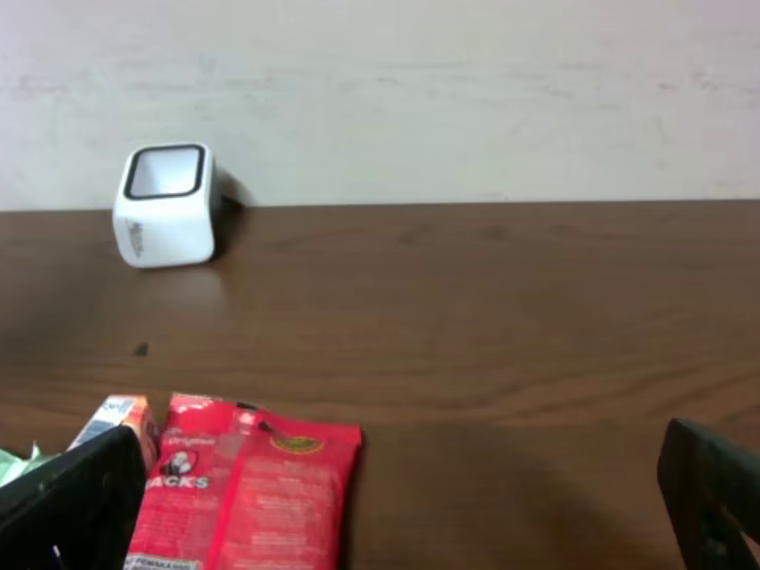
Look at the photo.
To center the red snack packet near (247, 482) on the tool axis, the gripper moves 6.9 cm left and 11.5 cm down.
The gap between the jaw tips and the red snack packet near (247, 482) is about 17.2 cm.
